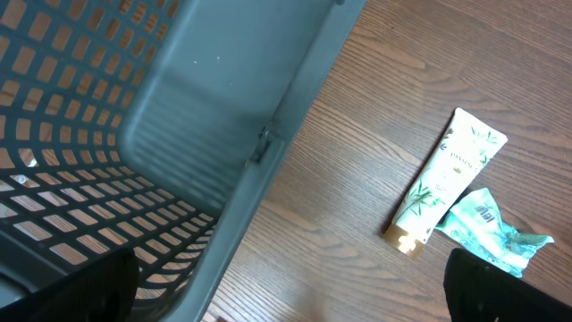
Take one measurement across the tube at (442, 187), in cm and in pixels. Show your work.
Real size ≈ 21.2 cm
Endpoints: (403, 252), (482, 123)
Size in pixels = √((482 - 403)² + (252 - 123)²) = 151 px
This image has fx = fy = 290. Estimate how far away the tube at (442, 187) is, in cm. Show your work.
Distance = focal length × real size / size in pixels = 290 × 21.2 / 151 = 40.7 cm
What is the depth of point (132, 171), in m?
0.45
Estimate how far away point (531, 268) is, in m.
0.39
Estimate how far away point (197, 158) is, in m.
0.45
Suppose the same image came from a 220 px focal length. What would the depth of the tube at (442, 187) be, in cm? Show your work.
Distance = focal length × real size / size in pixels = 220 × 21.2 / 151 = 30.9 cm
